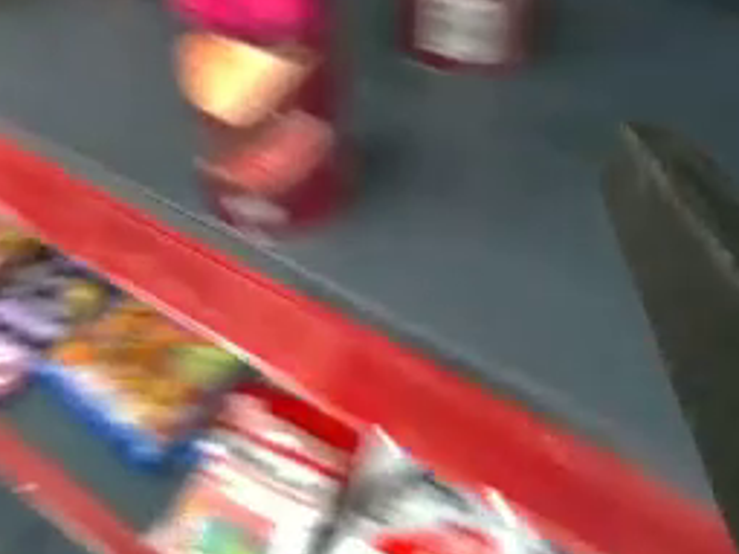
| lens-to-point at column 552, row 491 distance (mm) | 346 |
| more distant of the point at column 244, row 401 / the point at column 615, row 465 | point at column 244, row 401 |
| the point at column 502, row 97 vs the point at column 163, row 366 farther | point at column 163, row 366 |
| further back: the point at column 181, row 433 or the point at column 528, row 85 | point at column 181, row 433 |
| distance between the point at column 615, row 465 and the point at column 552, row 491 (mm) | 23 |
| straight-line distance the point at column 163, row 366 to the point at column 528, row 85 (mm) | 476 |
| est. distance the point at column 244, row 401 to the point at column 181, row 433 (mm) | 62 |
